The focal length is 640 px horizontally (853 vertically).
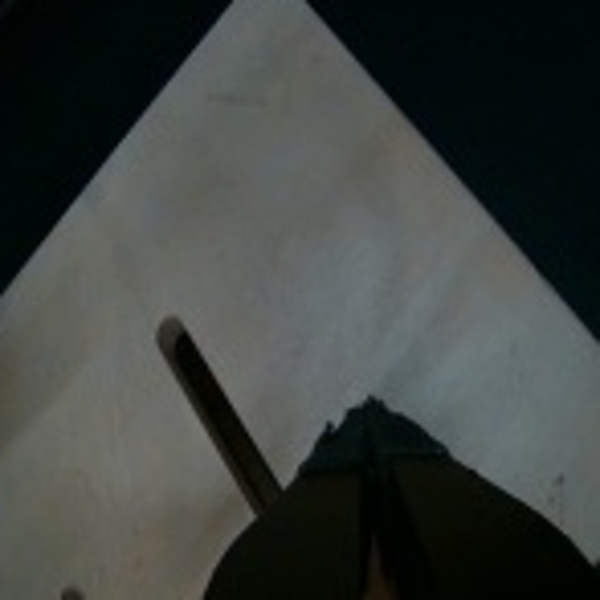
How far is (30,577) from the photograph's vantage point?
6.33 inches

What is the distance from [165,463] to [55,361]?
0.131ft

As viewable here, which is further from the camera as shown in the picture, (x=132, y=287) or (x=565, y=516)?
(x=132, y=287)

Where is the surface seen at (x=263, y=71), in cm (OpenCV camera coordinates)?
(-0.9, -4.5, 17.5)

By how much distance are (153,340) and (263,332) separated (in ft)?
0.098

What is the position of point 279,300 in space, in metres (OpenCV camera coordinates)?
(-0.005, 0.000, 0.159)

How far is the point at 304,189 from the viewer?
0.164m

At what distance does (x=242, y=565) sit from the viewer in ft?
0.276

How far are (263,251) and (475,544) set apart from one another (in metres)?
0.092

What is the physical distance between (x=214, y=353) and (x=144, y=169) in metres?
0.046

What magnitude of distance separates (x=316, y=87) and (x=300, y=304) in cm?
4.4

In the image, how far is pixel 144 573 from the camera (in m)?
0.152

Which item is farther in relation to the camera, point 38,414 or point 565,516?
point 38,414

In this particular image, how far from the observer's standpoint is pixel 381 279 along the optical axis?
152mm

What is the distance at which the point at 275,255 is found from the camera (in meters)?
0.162

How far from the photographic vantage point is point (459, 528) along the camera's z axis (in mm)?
89

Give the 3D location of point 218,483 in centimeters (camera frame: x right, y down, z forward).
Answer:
(-1.9, 3.3, 15.2)

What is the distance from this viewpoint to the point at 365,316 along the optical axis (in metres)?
0.151

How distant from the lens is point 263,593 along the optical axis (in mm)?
78

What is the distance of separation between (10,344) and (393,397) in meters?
0.106
